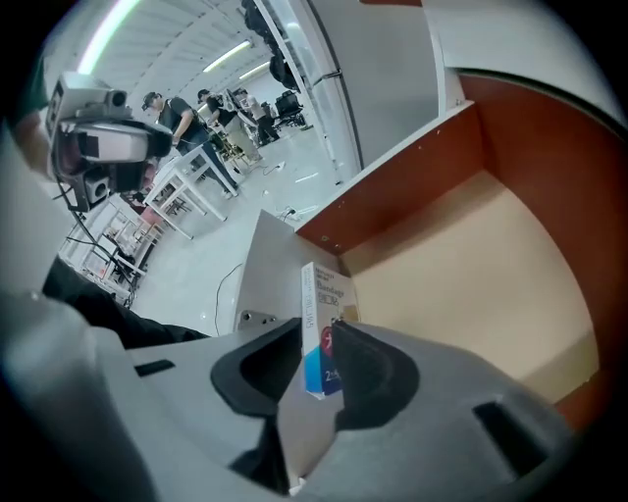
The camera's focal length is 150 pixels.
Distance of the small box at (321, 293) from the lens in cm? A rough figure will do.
About 16cm
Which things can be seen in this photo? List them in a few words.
Gripper, small carton, open drawer, people, white tables, ceiling lights
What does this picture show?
A gripper with dark fingertips holds a small white and blue carton beside an open drawer, with people and white tables in the room behind.
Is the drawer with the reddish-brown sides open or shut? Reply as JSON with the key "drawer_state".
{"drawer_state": "open"}
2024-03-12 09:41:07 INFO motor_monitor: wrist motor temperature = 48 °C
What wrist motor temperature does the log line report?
The log line reports a wrist motor temperature of 48 °C.
